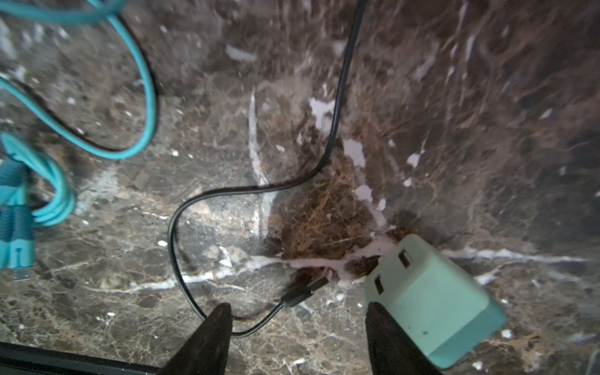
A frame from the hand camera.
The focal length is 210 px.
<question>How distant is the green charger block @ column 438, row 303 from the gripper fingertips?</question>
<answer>About 6.1 centimetres</answer>
